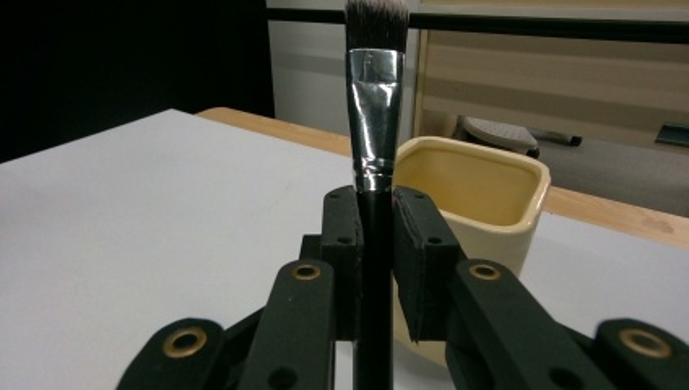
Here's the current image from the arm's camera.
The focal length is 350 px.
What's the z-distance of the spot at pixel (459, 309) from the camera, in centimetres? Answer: 6.6 centimetres
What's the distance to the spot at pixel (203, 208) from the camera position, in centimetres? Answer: 35.3 centimetres
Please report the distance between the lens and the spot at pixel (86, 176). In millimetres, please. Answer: 419 millimetres
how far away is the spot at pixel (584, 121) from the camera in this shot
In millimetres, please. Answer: 1170 millimetres
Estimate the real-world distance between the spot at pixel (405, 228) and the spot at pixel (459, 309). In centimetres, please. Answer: 2.1 centimetres
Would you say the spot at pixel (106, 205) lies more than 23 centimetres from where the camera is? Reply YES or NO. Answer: YES
